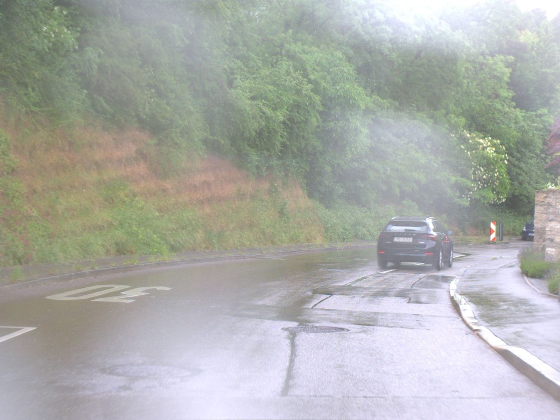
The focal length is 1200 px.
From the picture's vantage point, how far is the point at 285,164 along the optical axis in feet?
160

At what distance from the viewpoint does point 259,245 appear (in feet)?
137

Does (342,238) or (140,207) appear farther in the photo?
(342,238)

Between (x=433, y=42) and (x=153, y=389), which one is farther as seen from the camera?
(x=433, y=42)

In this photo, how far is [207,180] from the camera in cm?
4031

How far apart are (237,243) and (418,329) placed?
1002 inches

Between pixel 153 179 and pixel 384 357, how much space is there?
24912 mm

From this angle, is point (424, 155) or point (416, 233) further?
point (424, 155)

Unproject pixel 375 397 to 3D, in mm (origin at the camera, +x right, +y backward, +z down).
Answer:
(746, -9394, 1455)

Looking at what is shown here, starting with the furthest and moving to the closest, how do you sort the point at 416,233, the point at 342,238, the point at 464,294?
the point at 342,238 → the point at 416,233 → the point at 464,294

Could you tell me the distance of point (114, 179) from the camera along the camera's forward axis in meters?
33.2

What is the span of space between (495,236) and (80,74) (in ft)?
128

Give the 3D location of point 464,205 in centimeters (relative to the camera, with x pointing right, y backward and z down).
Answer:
(1058, -6872, -26)

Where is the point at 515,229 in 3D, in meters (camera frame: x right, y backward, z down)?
(14.63, -74.59, 1.17)

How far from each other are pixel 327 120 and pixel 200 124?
43.9 ft

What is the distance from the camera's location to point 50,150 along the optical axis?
28826 mm

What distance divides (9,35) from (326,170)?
85.2ft

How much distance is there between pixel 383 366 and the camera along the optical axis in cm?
1116

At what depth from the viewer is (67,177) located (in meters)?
28.8

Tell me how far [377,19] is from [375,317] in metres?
49.8

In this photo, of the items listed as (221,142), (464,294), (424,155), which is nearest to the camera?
(464,294)

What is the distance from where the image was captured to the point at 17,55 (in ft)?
94.3

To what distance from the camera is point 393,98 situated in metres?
66.2
